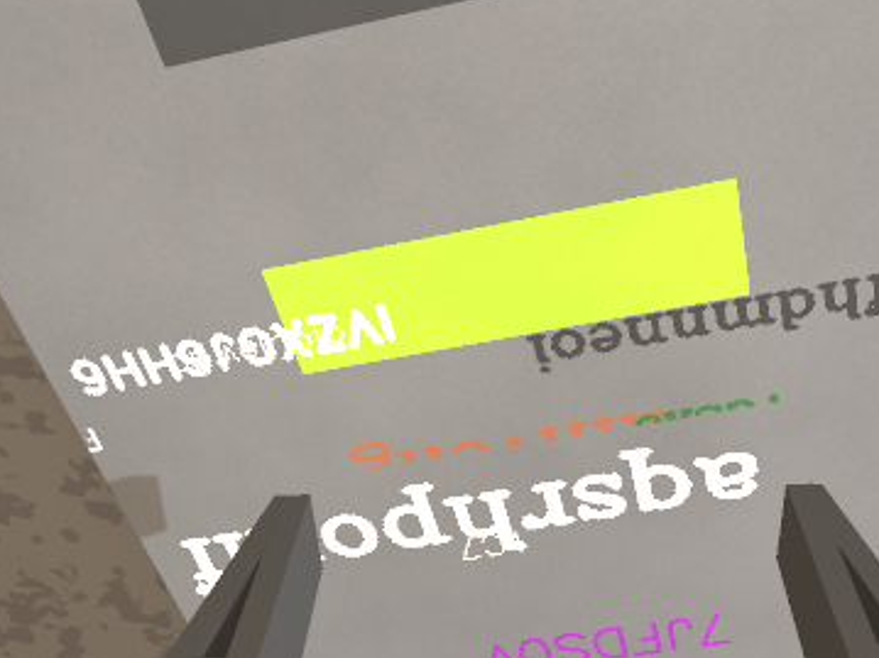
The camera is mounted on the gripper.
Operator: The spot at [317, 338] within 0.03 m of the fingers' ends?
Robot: No.
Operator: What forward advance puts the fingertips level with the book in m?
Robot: 0.045 m.
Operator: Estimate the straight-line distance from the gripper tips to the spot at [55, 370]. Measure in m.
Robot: 0.091 m.
